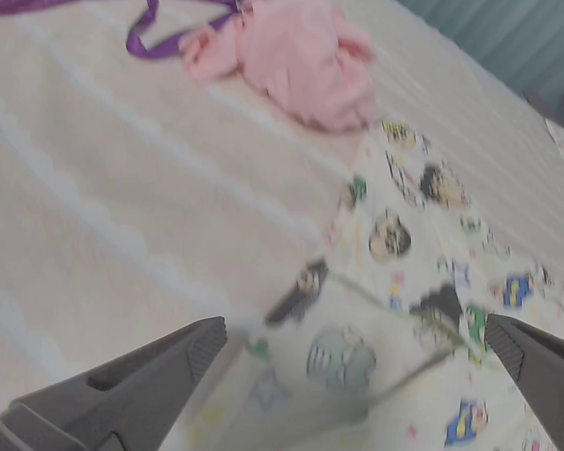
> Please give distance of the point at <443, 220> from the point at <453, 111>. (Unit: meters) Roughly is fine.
About 0.31 meters.
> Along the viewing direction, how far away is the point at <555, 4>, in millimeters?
Around 605 millimeters.
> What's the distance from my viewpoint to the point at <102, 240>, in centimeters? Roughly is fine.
About 16 centimeters from the camera.
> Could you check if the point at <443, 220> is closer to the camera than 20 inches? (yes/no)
yes
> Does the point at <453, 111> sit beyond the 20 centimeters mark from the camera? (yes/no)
yes
